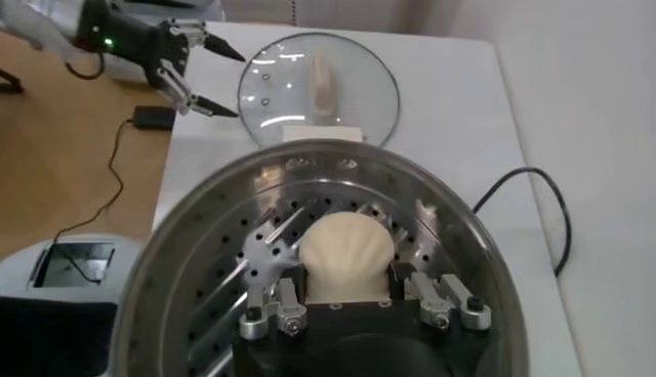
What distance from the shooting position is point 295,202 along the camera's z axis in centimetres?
34.9

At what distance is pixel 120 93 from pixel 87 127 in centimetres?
20.1

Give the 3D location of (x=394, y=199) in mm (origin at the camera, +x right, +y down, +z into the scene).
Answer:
(63, 4, 339)

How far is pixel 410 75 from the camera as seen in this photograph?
0.623 m

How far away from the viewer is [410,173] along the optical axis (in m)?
0.300

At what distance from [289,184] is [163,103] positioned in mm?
1350

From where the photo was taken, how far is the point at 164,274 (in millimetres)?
279

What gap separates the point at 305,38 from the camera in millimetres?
627

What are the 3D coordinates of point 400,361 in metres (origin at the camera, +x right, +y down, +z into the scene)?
(0.025, 0.061, 0.123)

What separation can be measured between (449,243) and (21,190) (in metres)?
1.550

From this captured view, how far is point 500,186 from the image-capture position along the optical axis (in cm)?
55.4

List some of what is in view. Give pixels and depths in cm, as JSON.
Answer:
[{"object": "steel wall", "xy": [183, 256], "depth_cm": 30.0}]

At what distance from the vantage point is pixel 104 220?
47.81 inches

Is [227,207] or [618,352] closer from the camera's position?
[227,207]

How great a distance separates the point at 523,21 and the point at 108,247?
1147 mm

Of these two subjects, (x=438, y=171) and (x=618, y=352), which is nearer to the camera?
(x=618, y=352)

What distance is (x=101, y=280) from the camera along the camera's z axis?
924 millimetres

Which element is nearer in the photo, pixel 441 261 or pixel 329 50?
pixel 441 261
